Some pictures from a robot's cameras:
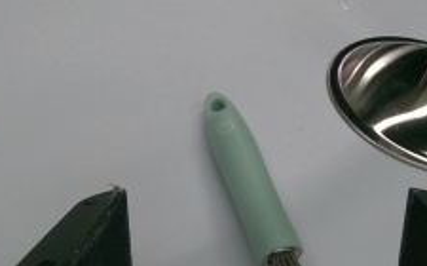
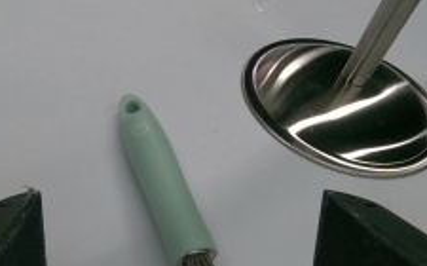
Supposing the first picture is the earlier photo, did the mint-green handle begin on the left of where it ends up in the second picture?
no
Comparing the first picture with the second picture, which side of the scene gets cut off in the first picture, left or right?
right
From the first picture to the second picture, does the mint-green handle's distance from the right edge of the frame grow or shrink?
grow
